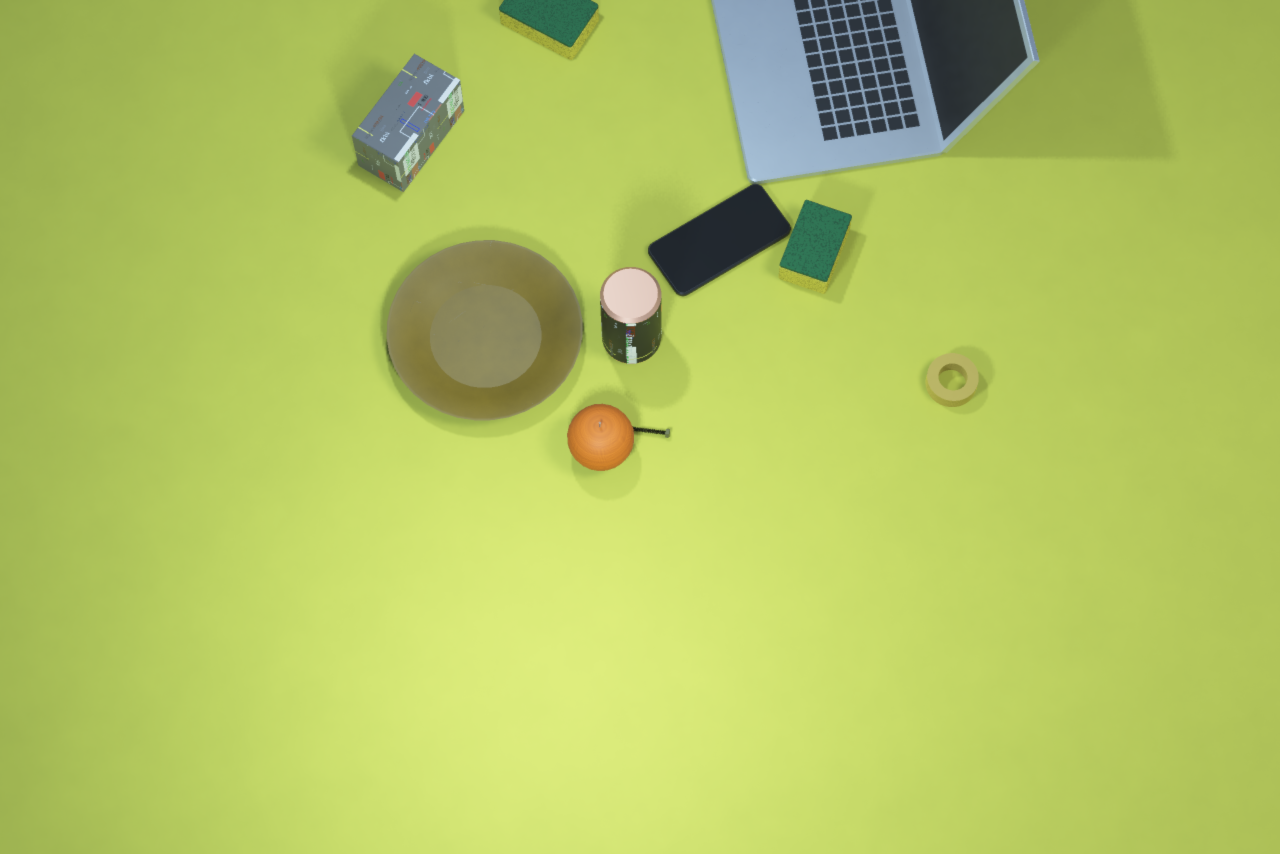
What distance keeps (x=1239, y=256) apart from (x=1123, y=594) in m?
0.426

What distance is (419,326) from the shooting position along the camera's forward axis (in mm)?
3034

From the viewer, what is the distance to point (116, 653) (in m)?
2.909

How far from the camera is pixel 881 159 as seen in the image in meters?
3.101

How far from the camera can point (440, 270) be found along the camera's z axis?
10.006ft

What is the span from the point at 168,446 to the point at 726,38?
793 mm

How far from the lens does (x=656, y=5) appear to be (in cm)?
318.8

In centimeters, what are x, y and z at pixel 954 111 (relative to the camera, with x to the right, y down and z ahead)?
(35.4, -35.5, 307.8)

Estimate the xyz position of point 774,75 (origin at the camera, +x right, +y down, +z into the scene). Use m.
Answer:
(0.155, -0.404, 3.141)

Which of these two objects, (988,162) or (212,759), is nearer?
(212,759)

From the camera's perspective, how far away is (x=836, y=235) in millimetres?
3038

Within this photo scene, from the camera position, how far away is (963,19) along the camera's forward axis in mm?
3061

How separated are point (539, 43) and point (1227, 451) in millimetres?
911

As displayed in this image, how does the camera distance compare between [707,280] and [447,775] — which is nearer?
[447,775]

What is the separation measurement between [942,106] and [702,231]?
310 millimetres

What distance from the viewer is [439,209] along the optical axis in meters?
3.095

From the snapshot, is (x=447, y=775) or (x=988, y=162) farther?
(x=988, y=162)
